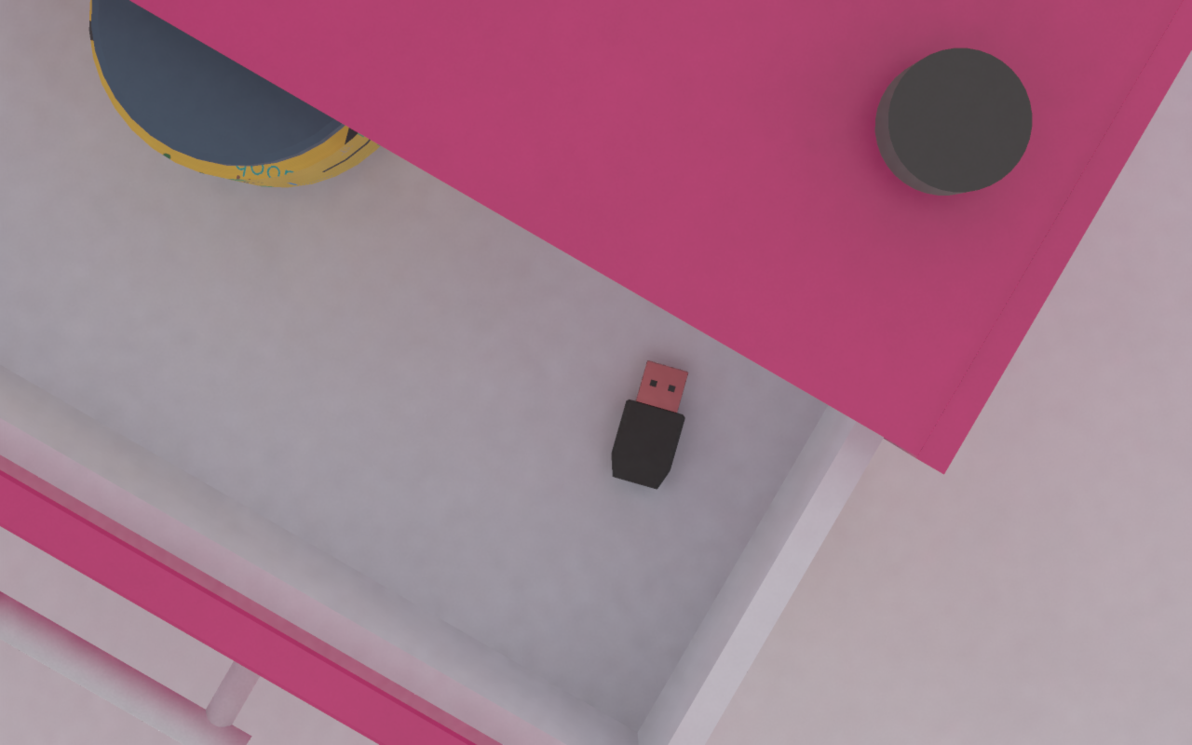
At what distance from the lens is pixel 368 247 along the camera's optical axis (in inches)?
38.08

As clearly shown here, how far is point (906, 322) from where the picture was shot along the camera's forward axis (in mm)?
830

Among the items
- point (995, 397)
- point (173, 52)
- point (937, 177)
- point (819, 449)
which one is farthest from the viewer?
point (995, 397)

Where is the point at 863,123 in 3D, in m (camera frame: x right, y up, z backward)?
(0.064, 0.060, -0.829)

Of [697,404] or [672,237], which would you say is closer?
[672,237]

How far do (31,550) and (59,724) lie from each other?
7.2 cm

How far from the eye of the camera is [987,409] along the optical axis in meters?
1.402

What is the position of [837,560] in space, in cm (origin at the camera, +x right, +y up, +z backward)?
(9.8, -7.6, -140.4)

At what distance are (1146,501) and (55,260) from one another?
58.1 centimetres

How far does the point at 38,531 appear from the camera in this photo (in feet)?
2.761

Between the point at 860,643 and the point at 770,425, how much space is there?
0.451 metres

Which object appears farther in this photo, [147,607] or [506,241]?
[506,241]

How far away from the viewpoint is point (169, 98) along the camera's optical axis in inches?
33.41

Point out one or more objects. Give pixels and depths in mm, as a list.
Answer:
- cylinder (954, 122): 791 mm

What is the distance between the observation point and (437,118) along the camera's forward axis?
2.718ft

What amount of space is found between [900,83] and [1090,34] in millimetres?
63

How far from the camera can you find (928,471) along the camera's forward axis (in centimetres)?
140.3

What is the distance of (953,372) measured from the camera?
2.725 feet
